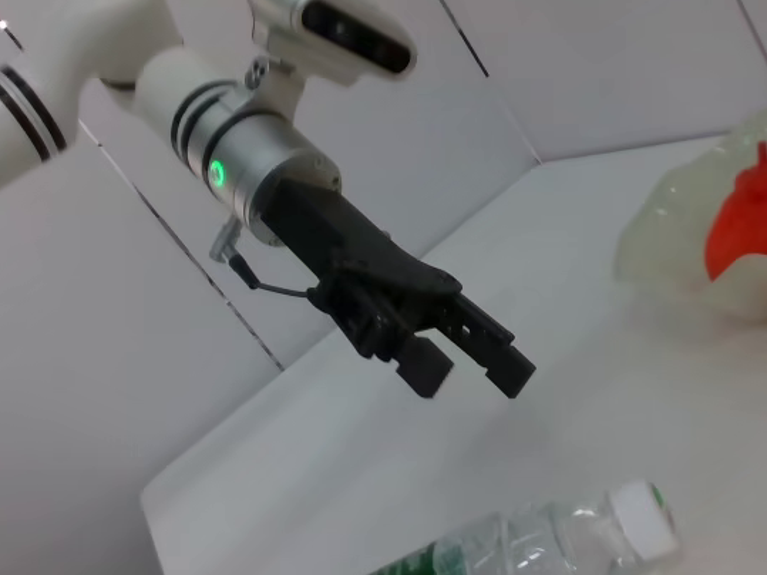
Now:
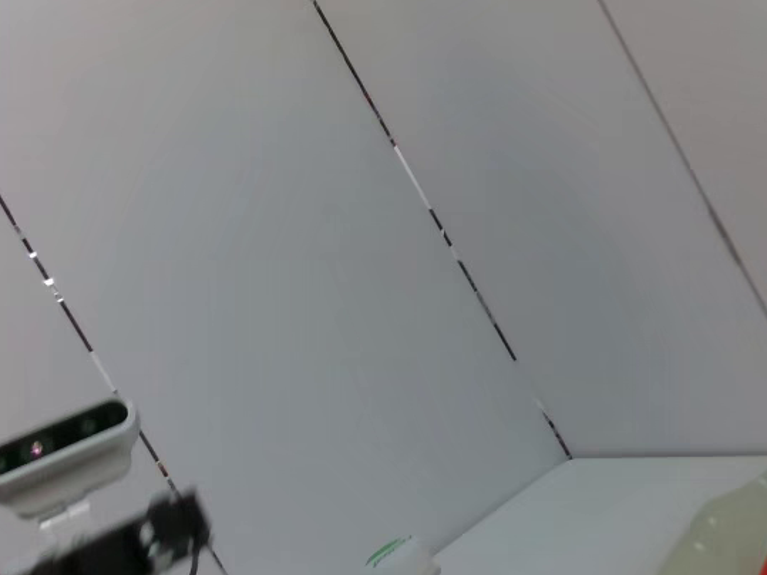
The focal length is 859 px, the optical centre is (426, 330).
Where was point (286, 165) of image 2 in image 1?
out of view
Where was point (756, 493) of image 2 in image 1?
[713, 159]
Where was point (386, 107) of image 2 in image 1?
out of view
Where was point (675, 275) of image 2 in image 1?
out of view
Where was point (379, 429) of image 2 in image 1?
[351, 146]
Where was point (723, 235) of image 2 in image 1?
out of view
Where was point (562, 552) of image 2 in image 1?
[534, 245]
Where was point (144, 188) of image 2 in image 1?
out of view
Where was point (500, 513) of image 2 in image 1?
[474, 220]
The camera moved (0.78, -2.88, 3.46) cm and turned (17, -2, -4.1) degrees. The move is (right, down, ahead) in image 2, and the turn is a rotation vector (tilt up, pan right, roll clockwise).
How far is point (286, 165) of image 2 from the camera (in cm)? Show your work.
In image 1: out of view, so can't triangulate
Estimated depth ~ 95.7 cm
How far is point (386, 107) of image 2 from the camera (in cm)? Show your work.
In image 1: out of view, so can't triangulate
Estimated depth ~ 98.6 cm
